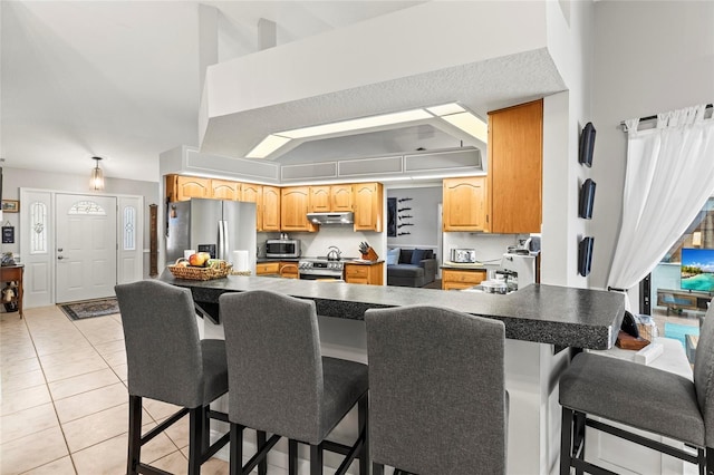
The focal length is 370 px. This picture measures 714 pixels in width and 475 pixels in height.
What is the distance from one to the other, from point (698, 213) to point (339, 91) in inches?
108

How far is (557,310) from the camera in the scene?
53.9 inches

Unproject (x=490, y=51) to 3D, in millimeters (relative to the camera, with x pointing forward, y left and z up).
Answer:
(1604, -579, 806)

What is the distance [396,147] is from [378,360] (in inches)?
201

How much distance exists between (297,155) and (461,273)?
3.44m

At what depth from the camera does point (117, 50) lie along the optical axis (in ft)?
9.64

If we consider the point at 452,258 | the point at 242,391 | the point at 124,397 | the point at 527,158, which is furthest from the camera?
the point at 452,258

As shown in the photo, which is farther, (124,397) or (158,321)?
(124,397)

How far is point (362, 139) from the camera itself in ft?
17.7

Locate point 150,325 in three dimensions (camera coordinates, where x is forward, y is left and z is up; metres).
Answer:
(1.63, 0.91, -0.39)

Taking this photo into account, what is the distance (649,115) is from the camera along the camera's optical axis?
2.76 metres

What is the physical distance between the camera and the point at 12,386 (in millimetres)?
3389

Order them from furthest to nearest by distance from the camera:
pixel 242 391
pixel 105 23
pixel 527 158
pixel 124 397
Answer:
1. pixel 124 397
2. pixel 105 23
3. pixel 527 158
4. pixel 242 391

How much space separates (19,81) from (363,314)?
4.13m

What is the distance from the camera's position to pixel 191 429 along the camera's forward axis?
65.3 inches

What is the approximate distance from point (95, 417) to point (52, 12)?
288 cm

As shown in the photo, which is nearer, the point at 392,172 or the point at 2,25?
the point at 2,25

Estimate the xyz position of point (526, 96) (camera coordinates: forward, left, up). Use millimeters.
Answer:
(2062, -944, 788)

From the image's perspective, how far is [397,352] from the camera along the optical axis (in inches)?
45.0

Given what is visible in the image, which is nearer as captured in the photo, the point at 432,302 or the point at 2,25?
the point at 432,302

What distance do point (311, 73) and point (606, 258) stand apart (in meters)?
2.65

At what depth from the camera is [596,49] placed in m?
2.96

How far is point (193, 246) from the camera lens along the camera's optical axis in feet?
14.9
